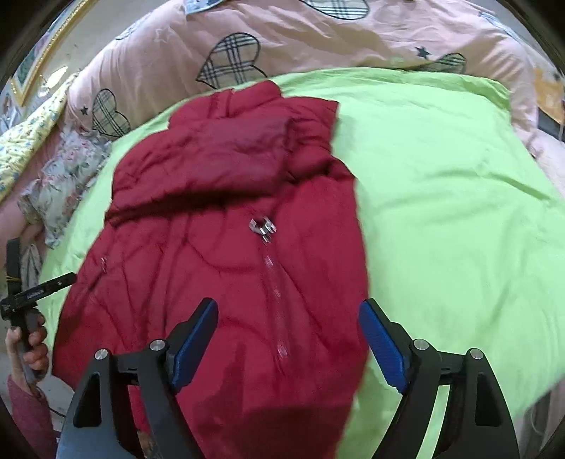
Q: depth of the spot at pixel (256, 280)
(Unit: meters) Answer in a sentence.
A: The z-distance from the camera to the spot at pixel (256, 280) is 0.195 meters.
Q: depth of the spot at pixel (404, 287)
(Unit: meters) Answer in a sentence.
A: The z-distance from the camera to the spot at pixel (404, 287) is 0.175 meters.
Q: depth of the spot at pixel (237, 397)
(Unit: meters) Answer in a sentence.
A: The z-distance from the camera to the spot at pixel (237, 397) is 0.143 meters.
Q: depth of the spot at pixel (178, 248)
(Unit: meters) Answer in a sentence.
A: The z-distance from the camera to the spot at pixel (178, 248) is 0.247 meters.
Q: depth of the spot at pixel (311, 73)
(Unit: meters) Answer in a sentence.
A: The z-distance from the camera to the spot at pixel (311, 73) is 0.409 meters.
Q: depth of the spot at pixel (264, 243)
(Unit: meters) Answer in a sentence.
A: The z-distance from the camera to the spot at pixel (264, 243) is 0.214 meters.
